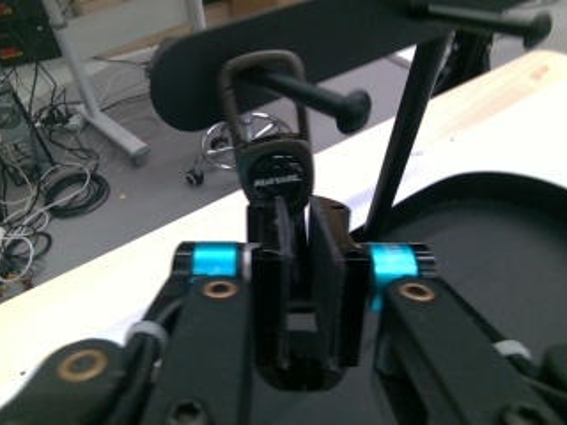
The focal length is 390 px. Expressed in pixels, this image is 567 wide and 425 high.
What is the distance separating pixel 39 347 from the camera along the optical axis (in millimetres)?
257

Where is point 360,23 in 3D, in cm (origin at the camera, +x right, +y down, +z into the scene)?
(2.3, -5.6, 11.6)

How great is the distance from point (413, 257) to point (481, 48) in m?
1.339

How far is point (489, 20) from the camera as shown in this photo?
110 millimetres

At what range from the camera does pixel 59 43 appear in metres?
1.360

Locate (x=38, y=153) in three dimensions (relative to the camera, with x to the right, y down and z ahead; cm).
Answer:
(-89.5, -21.6, 133.6)

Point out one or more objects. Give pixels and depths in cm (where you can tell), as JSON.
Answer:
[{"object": "black key fob", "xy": [277, 174]}, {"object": "thin post", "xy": [403, 133], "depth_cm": 19.4}]

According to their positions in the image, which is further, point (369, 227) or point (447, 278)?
point (447, 278)

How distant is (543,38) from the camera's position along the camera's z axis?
0.333ft

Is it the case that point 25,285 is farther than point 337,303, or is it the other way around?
point 25,285

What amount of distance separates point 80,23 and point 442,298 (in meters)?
1.691

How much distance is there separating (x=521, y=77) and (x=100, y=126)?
1467mm

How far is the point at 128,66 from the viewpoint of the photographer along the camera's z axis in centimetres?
206.3

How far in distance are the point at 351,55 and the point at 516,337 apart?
0.210m

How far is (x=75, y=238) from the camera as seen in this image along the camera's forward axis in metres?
1.170

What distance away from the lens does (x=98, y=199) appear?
1.287 metres

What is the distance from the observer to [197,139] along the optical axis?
1.537 meters

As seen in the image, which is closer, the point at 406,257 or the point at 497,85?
the point at 406,257
